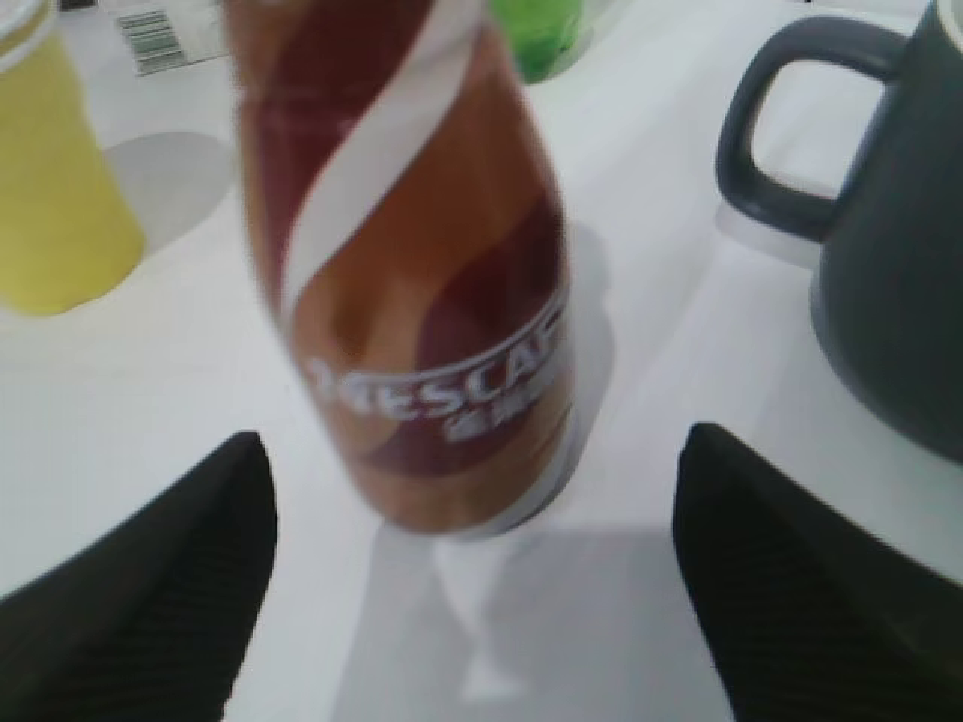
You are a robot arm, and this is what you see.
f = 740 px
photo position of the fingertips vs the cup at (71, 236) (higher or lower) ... Lower.
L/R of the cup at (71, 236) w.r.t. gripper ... Left.
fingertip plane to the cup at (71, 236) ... 0.103 meters.
